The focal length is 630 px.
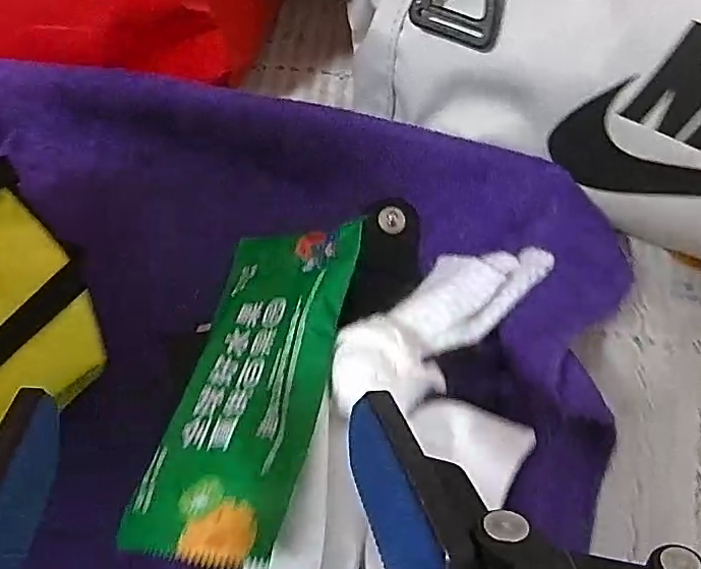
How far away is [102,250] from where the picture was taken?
9.14 inches

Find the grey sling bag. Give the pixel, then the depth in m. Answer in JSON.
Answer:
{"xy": [660, 40], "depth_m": 0.179}

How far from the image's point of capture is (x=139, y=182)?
0.247 m

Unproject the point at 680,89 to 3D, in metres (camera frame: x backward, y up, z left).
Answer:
(-0.186, 0.062, -0.116)

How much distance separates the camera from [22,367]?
7.21 inches

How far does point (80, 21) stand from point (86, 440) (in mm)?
167

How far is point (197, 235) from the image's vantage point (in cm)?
23.7

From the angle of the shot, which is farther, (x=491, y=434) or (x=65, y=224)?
(x=65, y=224)

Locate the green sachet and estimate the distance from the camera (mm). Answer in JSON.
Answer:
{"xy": [253, 406], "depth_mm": 172}

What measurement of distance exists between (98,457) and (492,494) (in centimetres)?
12.8

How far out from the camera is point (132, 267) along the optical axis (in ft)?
0.754

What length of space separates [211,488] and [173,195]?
0.132 metres

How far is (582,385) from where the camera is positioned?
0.179m

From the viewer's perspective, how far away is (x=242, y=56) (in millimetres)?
262

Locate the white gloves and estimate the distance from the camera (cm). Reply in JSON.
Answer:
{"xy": [406, 365], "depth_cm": 16.7}

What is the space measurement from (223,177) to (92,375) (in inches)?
3.86

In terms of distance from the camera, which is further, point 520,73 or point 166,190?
point 166,190

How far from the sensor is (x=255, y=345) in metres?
0.191

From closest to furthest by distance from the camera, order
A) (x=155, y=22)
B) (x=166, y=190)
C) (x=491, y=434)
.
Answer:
(x=491, y=434)
(x=155, y=22)
(x=166, y=190)

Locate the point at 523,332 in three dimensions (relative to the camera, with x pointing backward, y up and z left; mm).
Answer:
(-193, -15, -55)
